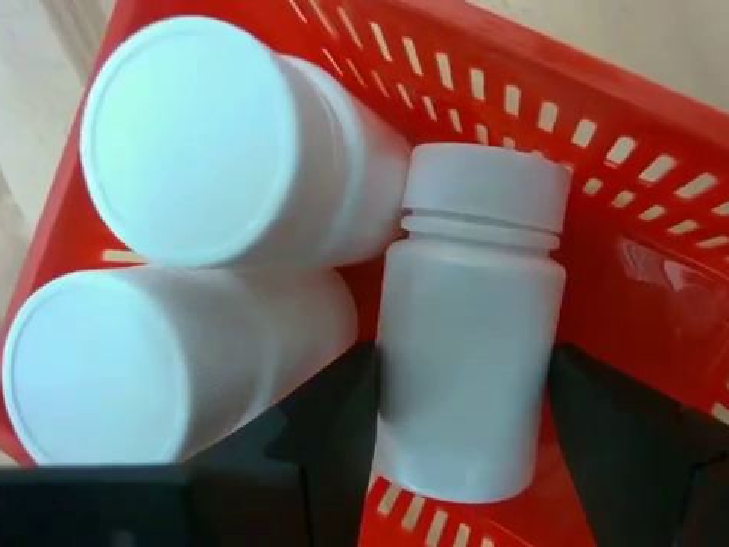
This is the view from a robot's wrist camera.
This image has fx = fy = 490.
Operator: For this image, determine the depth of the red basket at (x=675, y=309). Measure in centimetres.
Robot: That's 14.4cm.
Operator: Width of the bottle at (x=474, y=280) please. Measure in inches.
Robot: roughly 1.4in
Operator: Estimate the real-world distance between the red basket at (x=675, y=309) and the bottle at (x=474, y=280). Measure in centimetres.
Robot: My estimate is 8.3cm.
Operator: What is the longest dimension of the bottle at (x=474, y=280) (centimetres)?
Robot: Looks like 6.9cm.
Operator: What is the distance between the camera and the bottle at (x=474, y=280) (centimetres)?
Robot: The bottle at (x=474, y=280) sits about 9.3cm away.
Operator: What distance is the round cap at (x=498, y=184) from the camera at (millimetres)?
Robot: It's about 94mm away.
